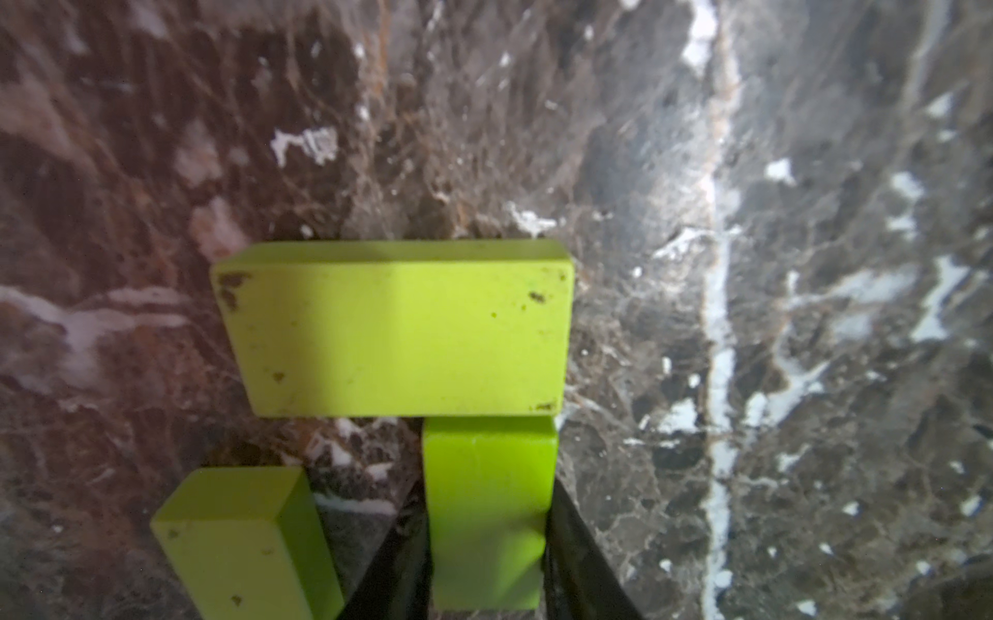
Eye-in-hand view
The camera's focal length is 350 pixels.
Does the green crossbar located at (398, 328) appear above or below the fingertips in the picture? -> above
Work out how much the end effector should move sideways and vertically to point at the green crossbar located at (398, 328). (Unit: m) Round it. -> left 0.02, then up 0.06
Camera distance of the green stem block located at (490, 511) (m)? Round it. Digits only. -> 0.08
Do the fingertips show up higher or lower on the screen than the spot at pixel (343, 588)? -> higher
